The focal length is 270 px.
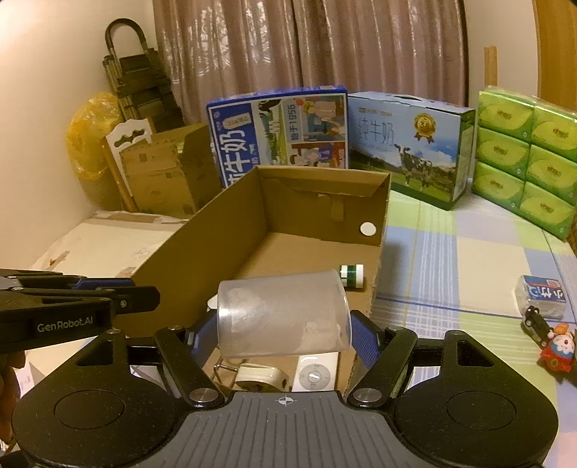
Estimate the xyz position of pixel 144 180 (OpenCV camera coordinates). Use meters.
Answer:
(-0.691, -0.263, 1.196)

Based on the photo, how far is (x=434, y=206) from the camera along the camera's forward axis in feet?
1.709

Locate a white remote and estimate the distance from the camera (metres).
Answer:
(316, 376), 0.252 metres

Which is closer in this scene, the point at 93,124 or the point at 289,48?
the point at 93,124

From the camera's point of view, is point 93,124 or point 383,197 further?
point 93,124

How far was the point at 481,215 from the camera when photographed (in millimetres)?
477

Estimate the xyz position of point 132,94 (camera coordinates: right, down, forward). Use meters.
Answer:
(-0.983, -0.902, 1.407)

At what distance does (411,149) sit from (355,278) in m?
0.319

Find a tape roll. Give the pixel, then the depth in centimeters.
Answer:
(262,376), 23.1 centimeters

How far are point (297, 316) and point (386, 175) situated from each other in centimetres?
29.4

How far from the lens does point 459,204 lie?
0.518 m

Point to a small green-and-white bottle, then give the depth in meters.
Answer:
[353,276], 0.352 meters

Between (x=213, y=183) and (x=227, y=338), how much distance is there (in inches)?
51.23

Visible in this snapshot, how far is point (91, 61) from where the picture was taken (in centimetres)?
111.8

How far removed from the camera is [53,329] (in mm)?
82

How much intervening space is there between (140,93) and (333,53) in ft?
4.009

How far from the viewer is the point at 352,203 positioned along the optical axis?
405mm

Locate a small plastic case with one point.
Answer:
(541, 296)

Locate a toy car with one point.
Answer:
(535, 322)

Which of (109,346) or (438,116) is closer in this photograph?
(109,346)

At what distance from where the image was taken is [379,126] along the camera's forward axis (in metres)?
0.536

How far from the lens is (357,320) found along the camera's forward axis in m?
0.120

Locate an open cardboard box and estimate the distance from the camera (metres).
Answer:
(197, 251), 0.329 metres
